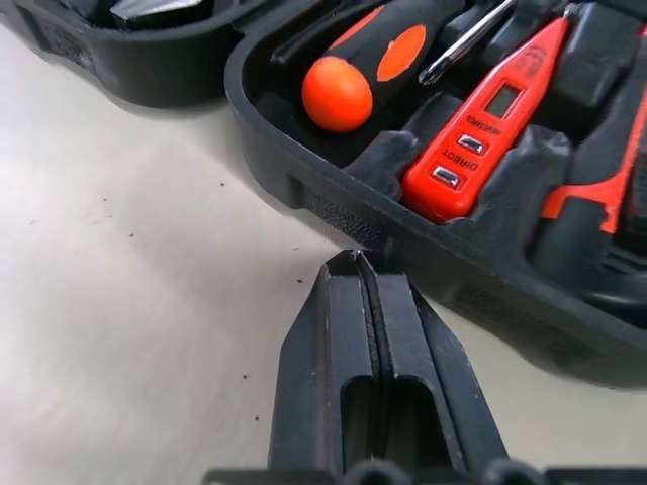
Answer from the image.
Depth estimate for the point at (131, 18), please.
around 0.117 m
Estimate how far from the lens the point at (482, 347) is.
around 0.101 m
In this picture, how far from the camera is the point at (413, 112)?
around 0.124 m
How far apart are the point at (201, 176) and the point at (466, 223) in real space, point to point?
around 0.075 m
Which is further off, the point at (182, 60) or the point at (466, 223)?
the point at (182, 60)
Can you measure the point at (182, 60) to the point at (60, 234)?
around 0.059 m
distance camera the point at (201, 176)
around 0.118 m
